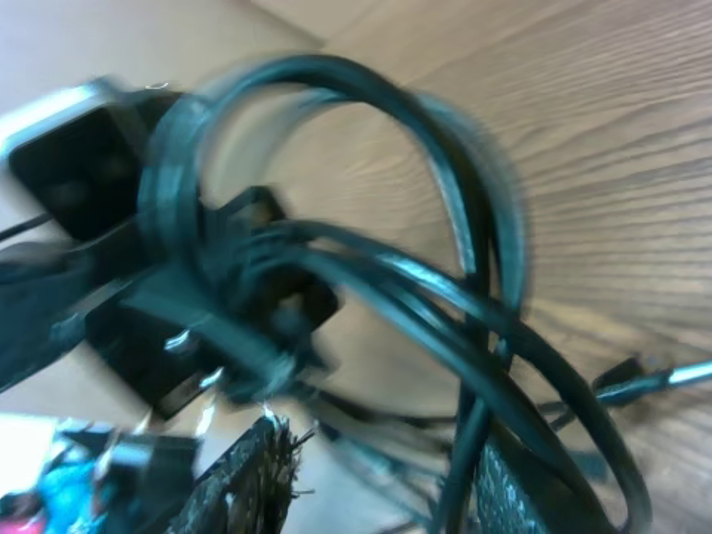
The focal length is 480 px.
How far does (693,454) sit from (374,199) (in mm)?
391

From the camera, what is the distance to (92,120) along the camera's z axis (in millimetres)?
162

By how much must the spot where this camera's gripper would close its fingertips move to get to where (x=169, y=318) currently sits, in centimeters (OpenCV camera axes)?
(-7.0, -1.7, 7.5)

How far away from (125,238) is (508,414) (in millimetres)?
157

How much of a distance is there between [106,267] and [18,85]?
0.749 meters

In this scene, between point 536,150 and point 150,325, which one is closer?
point 150,325

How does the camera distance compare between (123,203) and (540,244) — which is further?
(540,244)

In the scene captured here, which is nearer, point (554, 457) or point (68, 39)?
point (554, 457)

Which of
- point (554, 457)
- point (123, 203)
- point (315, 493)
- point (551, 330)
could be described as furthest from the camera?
point (315, 493)

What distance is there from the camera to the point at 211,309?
160mm

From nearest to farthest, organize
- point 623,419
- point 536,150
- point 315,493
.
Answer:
point 623,419 < point 536,150 < point 315,493

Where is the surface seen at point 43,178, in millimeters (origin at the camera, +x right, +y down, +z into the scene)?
(-100, -28, 160)

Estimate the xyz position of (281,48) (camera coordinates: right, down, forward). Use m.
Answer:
(-0.137, -0.406, 0.900)

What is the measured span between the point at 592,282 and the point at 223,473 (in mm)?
243

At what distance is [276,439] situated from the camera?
82 mm

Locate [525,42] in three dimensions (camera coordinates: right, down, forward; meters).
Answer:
(0.133, -0.176, 0.366)

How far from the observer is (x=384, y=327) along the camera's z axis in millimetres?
443

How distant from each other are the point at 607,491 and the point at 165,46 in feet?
2.918

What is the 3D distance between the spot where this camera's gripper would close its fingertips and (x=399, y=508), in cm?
30.3

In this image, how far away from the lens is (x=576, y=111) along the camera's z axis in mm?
300

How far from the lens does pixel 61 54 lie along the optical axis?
768 millimetres

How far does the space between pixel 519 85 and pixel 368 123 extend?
0.269 m

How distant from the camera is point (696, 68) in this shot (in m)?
0.235

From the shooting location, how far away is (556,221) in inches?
11.53

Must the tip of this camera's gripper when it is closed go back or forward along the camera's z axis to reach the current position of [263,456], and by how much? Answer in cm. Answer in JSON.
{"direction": "back", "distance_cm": 1.9}

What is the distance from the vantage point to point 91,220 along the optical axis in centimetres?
17.6

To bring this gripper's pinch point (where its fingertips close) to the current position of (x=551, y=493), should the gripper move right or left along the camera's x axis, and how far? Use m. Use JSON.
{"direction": "right", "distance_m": 0.020}
